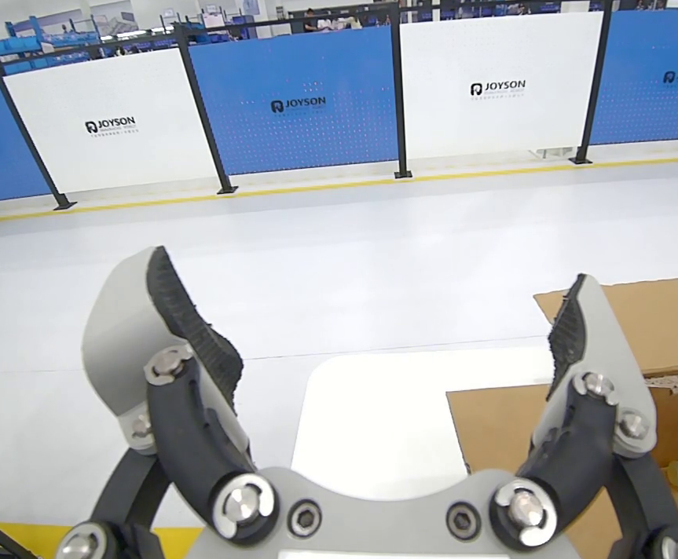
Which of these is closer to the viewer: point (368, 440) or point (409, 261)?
point (368, 440)

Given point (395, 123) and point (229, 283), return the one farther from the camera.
point (395, 123)

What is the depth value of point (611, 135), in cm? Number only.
263

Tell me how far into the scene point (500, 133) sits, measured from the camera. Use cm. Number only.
270

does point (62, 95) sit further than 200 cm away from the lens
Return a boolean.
true

